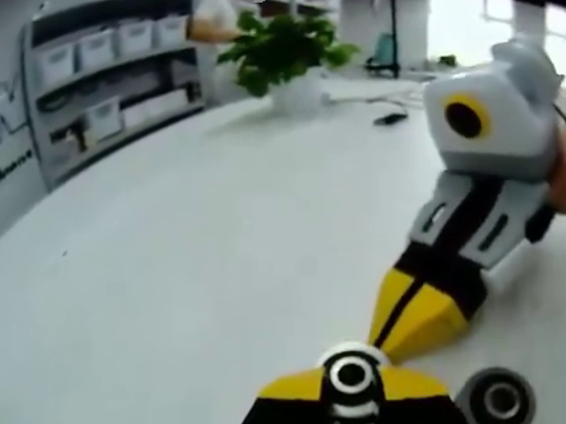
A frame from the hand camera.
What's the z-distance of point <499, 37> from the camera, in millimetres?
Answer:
3066 millimetres
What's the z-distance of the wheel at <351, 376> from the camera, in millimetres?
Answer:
116 millimetres
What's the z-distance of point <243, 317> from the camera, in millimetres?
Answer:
179 millimetres
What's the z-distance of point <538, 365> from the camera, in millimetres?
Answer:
92 millimetres
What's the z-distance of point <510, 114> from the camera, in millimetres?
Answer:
93 millimetres
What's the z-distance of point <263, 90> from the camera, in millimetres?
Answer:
694 millimetres
